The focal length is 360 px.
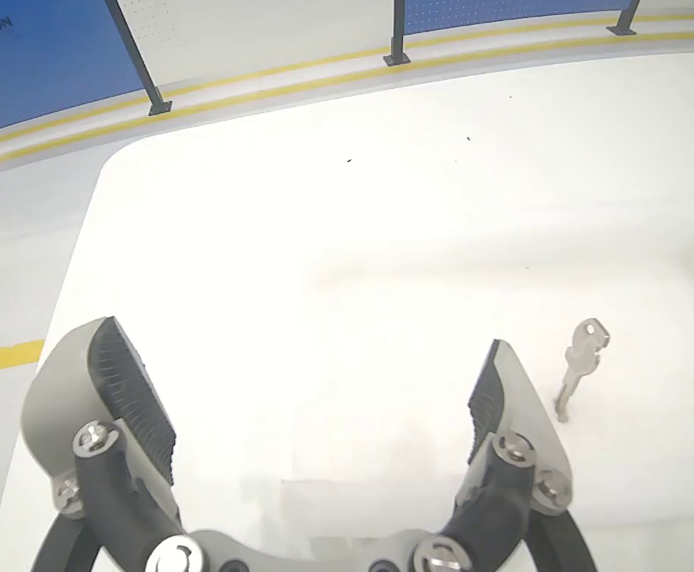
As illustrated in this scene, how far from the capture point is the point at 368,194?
264 mm

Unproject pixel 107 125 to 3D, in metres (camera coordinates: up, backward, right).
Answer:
(0.940, -1.983, -1.380)

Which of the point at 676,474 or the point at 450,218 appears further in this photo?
the point at 450,218

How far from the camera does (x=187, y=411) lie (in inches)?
6.42

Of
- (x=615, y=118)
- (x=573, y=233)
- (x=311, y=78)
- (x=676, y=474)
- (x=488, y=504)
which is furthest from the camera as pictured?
(x=311, y=78)

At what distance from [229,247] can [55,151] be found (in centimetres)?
244.1

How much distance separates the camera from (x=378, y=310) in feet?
0.64

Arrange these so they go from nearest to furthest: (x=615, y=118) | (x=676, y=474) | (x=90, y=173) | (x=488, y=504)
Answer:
(x=488, y=504) → (x=676, y=474) → (x=615, y=118) → (x=90, y=173)

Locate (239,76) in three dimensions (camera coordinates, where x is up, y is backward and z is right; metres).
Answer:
(1.273, -2.205, -0.653)

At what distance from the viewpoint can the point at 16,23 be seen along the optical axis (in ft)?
5.45

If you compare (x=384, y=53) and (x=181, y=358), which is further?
(x=384, y=53)

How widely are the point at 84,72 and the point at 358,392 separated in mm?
2704

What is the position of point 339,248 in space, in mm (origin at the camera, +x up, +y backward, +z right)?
(22, -222, -5)

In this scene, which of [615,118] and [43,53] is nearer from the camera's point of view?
[615,118]

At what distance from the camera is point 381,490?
0.14 m

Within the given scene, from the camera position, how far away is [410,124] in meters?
0.31

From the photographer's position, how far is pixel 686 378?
17.0 cm

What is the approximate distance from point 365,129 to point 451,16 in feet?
8.12

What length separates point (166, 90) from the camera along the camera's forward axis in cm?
216.0

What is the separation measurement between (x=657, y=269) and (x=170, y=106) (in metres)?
2.41

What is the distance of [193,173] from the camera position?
11.47 inches

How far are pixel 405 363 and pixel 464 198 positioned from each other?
0.13m

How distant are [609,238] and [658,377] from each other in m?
0.09
